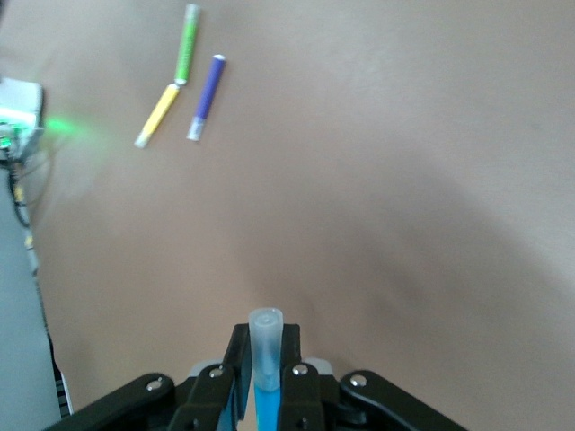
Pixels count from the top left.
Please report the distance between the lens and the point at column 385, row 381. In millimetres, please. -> It's 110 mm away.
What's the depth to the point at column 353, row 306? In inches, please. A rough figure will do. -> Roughly 14 in.
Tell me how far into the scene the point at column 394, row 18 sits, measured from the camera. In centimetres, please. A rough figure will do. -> Approximately 37 cm.
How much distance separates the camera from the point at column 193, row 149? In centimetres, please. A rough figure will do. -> Around 55 cm.
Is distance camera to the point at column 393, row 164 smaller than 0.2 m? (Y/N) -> N
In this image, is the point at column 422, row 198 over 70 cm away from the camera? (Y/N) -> N
